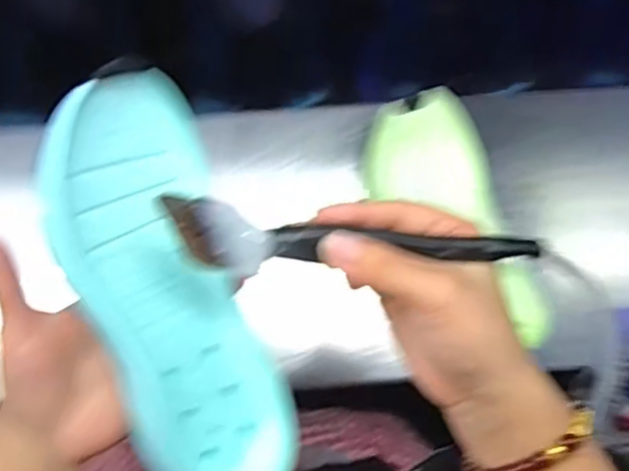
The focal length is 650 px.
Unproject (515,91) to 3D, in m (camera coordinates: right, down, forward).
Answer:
(0.193, -0.140, 0.649)

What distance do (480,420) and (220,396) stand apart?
129 millimetres

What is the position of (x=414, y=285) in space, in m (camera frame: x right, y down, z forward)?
(0.041, 0.021, 0.277)

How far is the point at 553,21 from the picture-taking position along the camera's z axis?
0.69 m

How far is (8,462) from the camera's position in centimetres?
32.0

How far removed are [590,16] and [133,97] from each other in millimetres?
549

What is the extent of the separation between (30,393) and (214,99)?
38.6 cm

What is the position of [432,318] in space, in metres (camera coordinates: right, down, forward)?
(0.049, 0.035, 0.281)

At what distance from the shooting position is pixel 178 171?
339 mm

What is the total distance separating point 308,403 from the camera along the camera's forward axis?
0.57 meters

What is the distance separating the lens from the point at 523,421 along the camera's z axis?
296mm

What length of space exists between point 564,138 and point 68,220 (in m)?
0.48

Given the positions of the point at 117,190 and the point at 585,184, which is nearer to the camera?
the point at 117,190

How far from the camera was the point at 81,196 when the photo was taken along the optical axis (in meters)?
0.30

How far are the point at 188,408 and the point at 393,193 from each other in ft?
0.90

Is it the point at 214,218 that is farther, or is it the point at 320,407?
the point at 320,407

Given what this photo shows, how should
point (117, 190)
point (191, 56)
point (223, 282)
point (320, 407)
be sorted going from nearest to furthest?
point (117, 190)
point (223, 282)
point (320, 407)
point (191, 56)

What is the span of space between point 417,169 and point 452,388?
0.858ft

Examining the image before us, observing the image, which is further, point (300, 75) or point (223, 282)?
point (300, 75)

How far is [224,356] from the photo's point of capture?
0.34 metres

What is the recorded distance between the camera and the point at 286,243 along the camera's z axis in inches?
11.36

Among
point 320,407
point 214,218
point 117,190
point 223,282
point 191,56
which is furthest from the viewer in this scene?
point 191,56

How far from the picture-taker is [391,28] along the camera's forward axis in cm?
66.4
